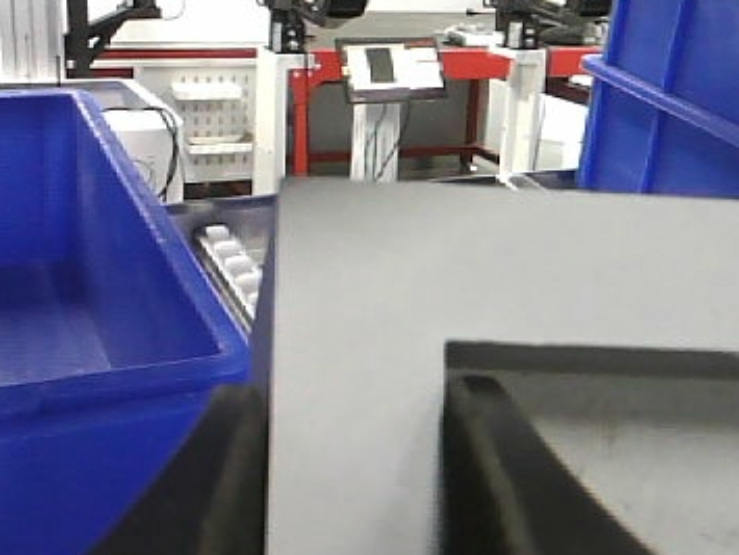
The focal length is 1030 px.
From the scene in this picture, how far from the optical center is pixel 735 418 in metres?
0.147

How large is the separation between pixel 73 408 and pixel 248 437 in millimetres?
415

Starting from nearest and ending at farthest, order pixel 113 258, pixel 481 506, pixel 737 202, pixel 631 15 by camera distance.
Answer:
1. pixel 481 506
2. pixel 737 202
3. pixel 113 258
4. pixel 631 15

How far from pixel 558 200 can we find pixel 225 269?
62.3 centimetres

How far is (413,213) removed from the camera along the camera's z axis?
0.128 metres

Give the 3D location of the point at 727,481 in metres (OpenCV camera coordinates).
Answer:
(0.048, 0.027, 0.143)

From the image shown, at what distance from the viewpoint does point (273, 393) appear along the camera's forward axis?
0.373 ft

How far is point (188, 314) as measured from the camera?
603mm

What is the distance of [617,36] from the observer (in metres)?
0.933

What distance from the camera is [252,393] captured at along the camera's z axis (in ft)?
0.365

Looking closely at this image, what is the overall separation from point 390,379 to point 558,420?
35 mm

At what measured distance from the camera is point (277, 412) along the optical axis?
11.2 cm

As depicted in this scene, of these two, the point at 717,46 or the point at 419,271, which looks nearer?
the point at 419,271

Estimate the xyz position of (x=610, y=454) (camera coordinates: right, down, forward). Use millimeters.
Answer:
(32, 24, 140)

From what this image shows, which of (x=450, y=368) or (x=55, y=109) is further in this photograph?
(x=55, y=109)

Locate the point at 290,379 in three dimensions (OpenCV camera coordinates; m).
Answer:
(-0.009, 0.011, 0.114)

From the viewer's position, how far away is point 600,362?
0.140 meters

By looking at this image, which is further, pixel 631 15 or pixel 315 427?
pixel 631 15

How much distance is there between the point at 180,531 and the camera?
0.086m

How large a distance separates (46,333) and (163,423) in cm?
35.9

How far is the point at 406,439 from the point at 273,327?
0.019 metres

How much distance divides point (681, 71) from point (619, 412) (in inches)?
32.60

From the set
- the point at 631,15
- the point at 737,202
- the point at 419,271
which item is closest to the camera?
the point at 419,271
